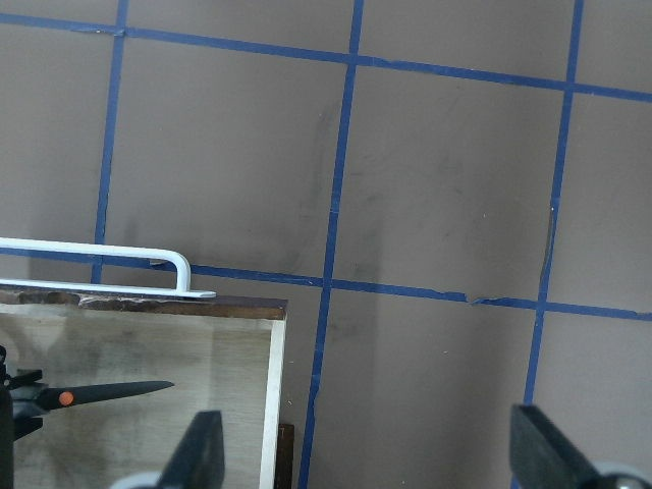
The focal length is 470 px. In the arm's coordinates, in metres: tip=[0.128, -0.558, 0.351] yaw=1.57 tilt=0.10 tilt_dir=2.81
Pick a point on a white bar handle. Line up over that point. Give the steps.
White bar handle: pixel (83, 249)
Going straight down, the gripper lands at: (330, 298)
Gap right in the picture ≈ -0.186 m
Gap up in the picture ≈ 0.059 m
Picture right, in the arm's axes = (cos(yaw), sin(yaw)) = (cos(1.57), sin(1.57)) = (0.001, 1.000)
Picture up, in the arm's axes = (-sin(yaw), cos(yaw)) = (-1.000, 0.001)
Move = gap right × picture right + gap up × picture up = -0.186 × (0.001, 1.000) + 0.059 × (-1.000, 0.001) = (-0.059, -0.186) m
New position = tip + move = (0.128, -0.558) + (-0.059, -0.186) = (0.069, -0.744) m
Distance to move = √((-0.059)² + (-0.186)²) = 0.195 m
Lined up before the move (within 0.02 m)? 0.195 ≥ 0.02, so no
